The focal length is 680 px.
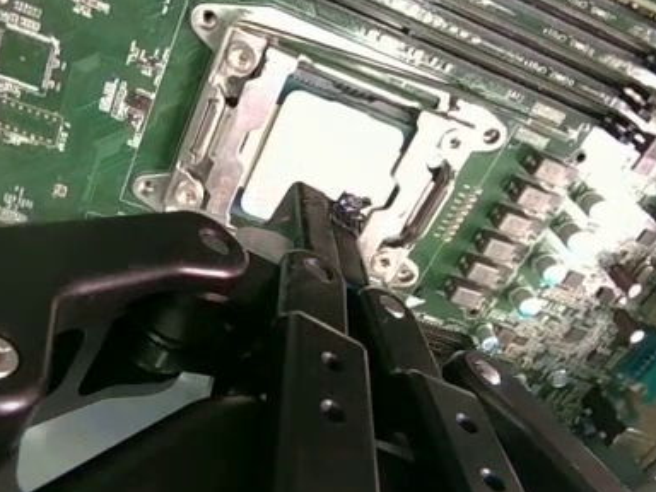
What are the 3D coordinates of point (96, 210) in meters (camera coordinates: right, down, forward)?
(-0.076, -0.011, 0.215)

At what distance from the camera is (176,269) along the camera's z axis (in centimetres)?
9.8

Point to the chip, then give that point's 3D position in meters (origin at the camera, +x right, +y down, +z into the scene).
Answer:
(332,147), at (0.001, -0.029, 0.205)

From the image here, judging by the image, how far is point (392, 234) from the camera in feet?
0.75

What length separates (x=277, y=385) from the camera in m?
0.09

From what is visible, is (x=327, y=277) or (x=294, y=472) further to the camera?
(x=327, y=277)

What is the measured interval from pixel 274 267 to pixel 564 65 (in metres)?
0.13

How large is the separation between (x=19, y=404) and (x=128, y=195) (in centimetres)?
15.6

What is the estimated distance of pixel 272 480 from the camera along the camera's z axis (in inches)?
2.71

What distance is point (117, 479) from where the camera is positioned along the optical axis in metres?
0.07

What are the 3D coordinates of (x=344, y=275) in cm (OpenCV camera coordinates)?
(0.3, 0.6, 13.4)

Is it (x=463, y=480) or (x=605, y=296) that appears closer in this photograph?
(x=463, y=480)

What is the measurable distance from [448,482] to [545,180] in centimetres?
15.8

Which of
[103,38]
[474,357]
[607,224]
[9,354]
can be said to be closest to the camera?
[9,354]

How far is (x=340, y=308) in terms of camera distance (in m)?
0.11

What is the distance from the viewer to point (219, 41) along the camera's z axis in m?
0.19

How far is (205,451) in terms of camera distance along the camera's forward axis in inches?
3.00

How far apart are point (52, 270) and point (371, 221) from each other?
14.7 cm
